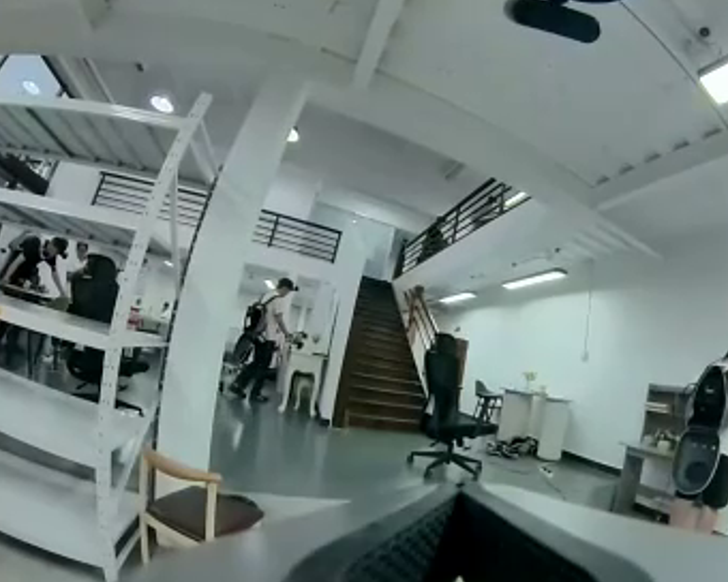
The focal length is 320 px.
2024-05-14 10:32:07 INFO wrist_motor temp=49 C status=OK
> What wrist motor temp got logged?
The wrist motor temperature was logged as 49 C.
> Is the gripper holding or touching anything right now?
I can't see it holding anything; there's just a dark, textured shape at the bottom edge that I can't identify for sure.
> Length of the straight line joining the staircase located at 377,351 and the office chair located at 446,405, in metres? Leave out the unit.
1.98
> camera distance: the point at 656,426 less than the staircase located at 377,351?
Yep
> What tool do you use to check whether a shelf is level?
A spirit level
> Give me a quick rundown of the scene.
It's a bright white workspace with a grey floor, a staircase up to a railed upper level, and tall metal shelving on the left. There are several chairs around, and a few people are in view, including one wearing a backpack near the middle.
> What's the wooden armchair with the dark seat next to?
The white metal shelving unit
